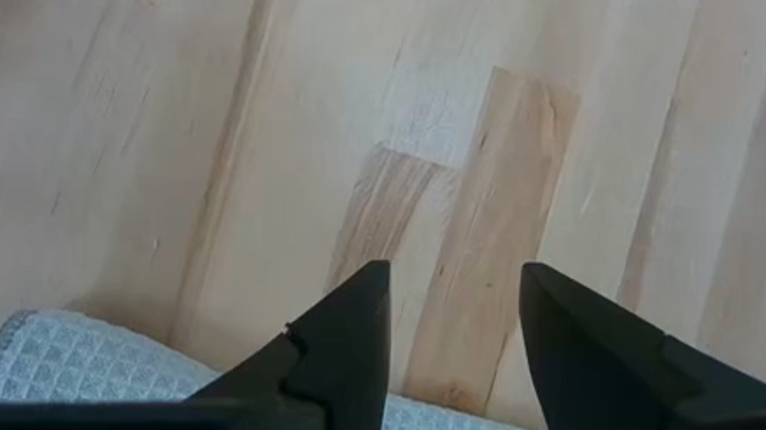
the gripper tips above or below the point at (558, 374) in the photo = above
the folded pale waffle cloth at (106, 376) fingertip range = 17cm
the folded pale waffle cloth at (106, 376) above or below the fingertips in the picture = below
